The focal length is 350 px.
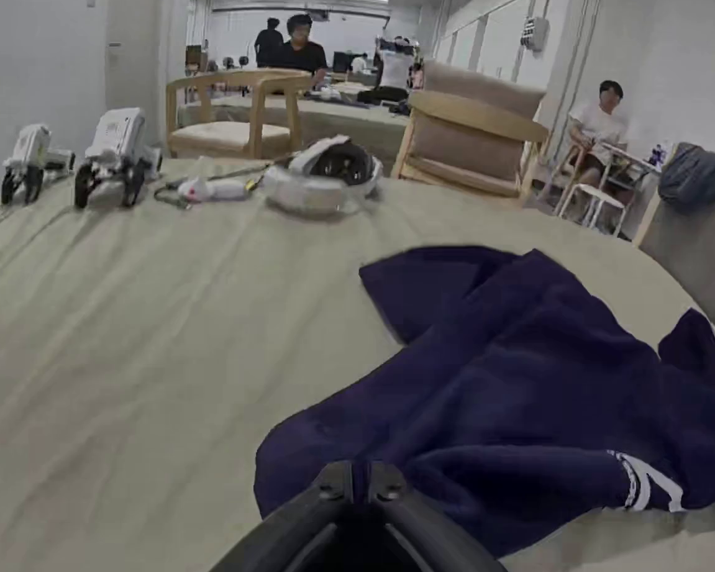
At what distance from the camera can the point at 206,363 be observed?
0.296 m

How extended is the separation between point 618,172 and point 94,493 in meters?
3.067

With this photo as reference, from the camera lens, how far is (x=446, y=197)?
83.4 cm

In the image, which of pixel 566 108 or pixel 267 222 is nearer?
pixel 267 222

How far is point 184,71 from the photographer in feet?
9.525

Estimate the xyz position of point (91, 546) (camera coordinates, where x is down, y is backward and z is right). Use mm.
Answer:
(163, -143, -177)

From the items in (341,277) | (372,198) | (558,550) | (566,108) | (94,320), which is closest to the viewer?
(558,550)

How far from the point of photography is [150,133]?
8.969 ft

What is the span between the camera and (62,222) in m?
0.505

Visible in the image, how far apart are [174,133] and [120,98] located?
61.86 inches

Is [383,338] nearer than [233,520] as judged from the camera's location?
No

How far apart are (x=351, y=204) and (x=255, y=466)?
0.492 m

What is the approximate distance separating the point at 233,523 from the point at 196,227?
448 mm

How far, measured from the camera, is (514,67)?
11.761 ft

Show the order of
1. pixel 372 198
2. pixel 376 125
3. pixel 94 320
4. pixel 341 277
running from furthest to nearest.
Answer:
pixel 376 125 → pixel 372 198 → pixel 341 277 → pixel 94 320

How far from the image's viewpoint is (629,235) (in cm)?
239.6

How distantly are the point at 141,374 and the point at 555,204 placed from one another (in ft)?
11.603

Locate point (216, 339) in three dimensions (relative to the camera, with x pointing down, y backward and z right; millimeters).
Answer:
(50, -323, -137)

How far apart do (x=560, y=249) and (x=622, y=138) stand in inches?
112.32

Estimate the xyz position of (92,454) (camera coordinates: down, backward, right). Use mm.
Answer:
(121, -198, -203)

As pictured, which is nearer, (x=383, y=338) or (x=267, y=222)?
(x=383, y=338)

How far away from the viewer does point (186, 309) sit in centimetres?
35.2

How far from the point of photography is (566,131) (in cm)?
300.8
